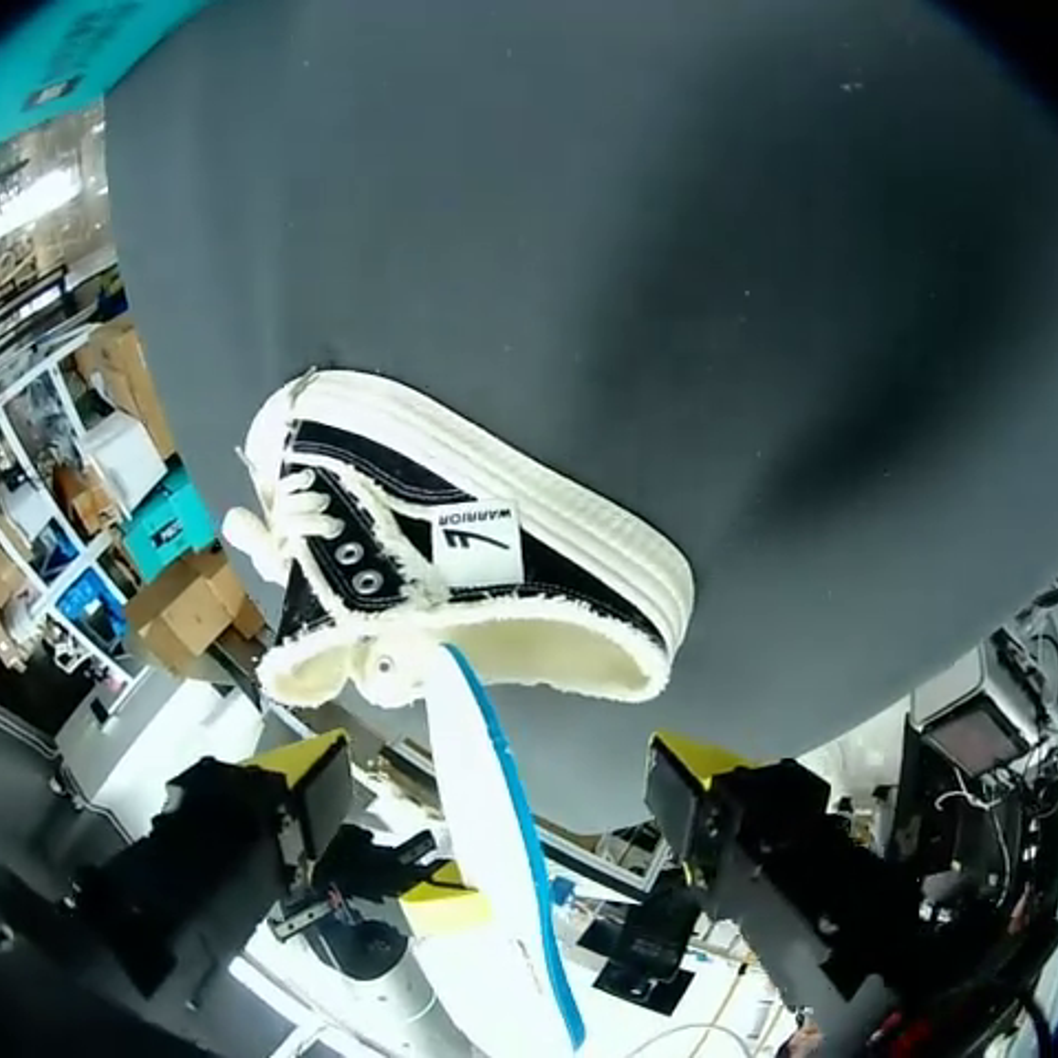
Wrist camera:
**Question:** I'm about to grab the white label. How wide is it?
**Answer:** 33 mm

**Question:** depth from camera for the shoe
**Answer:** 183 mm

